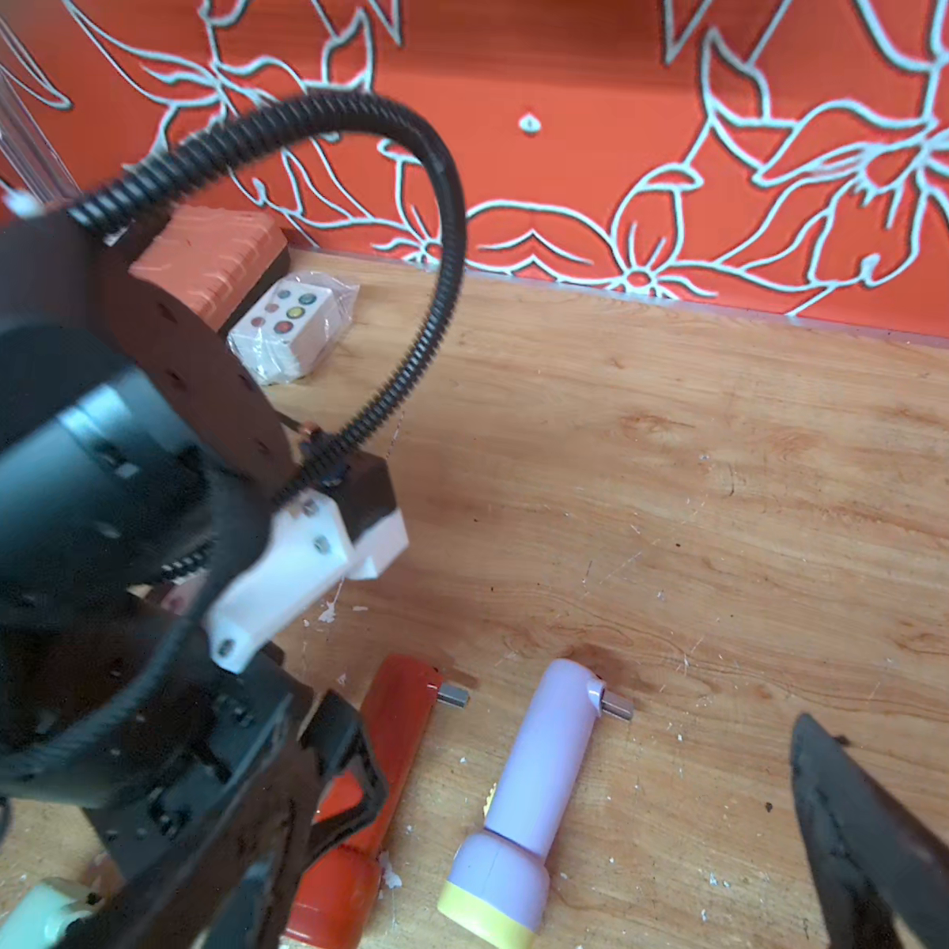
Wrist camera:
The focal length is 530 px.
Please estimate how far the lilac flashlight near (495, 891) lies ahead of the gripper tips along its pointing axis.
approx. 0.069 m
How far do the fingertips need to slide left or right to match up with the lilac flashlight near (495, 891)?
left 0.025 m
